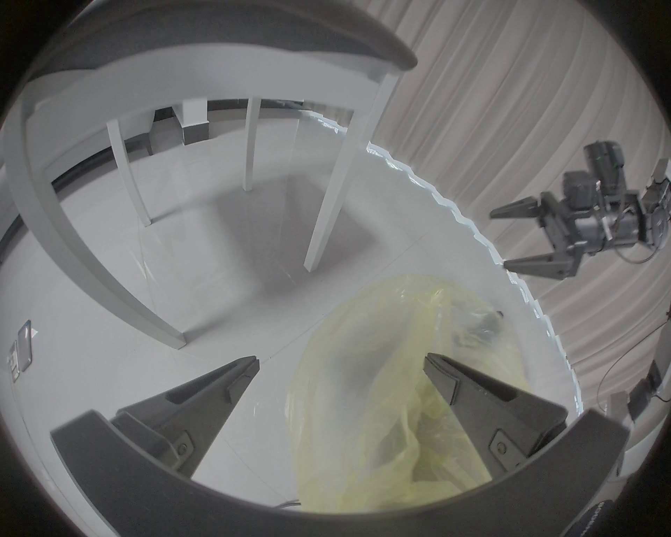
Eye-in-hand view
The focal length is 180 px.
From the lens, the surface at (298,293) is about 41 cm away.
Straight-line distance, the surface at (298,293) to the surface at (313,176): 55 cm.
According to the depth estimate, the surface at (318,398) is 30 cm from the camera.
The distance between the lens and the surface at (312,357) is 34 cm.
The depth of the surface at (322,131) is 120 cm.
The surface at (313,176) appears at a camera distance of 72 cm.
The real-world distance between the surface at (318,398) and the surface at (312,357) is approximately 8 cm.
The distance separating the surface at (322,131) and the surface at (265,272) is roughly 135 cm.
